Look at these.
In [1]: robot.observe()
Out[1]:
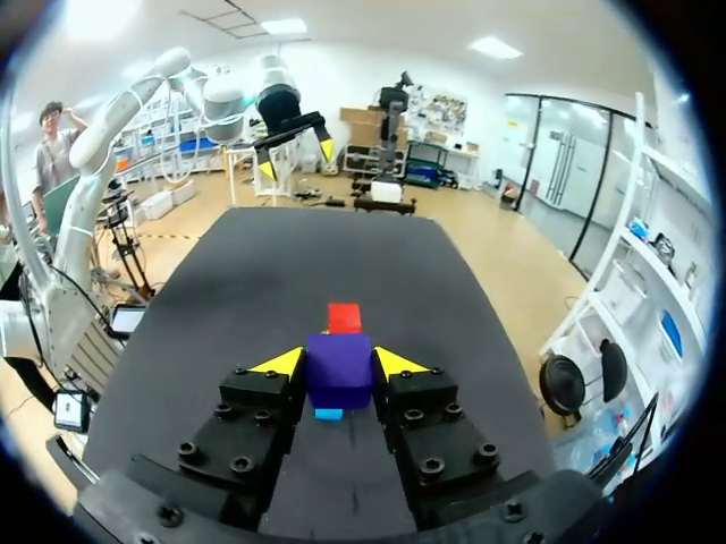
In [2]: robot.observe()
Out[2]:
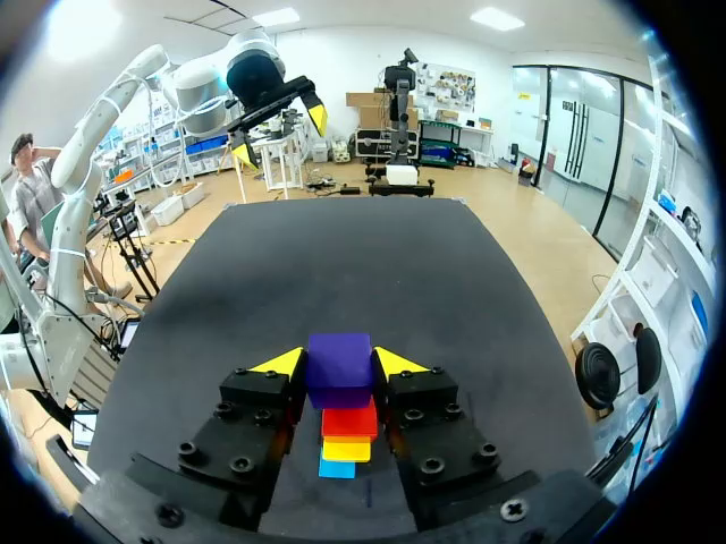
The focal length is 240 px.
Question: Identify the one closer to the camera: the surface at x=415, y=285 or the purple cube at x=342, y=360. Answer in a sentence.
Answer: Comparing the surface at x=415, y=285 with the purple cube at x=342, y=360, the nearer to the camera is the purple cube at x=342, y=360.

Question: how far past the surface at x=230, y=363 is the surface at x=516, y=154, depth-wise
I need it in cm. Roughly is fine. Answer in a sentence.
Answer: From the viewpoint, the surface at x=516, y=154 is farther than the surface at x=230, y=363 by approximately 307 cm.

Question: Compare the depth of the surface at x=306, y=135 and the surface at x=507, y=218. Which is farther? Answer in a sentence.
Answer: Between the surface at x=306, y=135 and the surface at x=507, y=218, the one lying at greater depth is the surface at x=306, y=135.

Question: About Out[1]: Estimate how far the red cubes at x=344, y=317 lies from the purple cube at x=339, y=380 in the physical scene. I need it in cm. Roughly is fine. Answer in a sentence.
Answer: Between the purple cube at x=339, y=380 and the red cubes at x=344, y=317, the distance is 14 cm.

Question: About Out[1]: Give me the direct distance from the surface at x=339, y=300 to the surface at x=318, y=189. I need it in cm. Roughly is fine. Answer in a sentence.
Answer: A string stretched from the surface at x=339, y=300 to the surface at x=318, y=189 would measure 300 cm.

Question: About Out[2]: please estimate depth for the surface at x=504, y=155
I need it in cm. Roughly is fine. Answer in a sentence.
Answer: Seen from the camera, the surface at x=504, y=155 lies at a depth of 360 cm.

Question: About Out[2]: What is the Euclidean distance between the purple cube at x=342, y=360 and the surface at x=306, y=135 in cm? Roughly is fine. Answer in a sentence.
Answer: A straight line from the purple cube at x=342, y=360 to the surface at x=306, y=135 would be 404 cm long.

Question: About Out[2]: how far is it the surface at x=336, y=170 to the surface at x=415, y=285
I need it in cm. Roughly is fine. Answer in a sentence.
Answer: The surface at x=415, y=285 lies at a distance from the surface at x=336, y=170 of about 330 cm.

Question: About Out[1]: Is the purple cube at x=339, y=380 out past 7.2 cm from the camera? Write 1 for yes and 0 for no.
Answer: 1

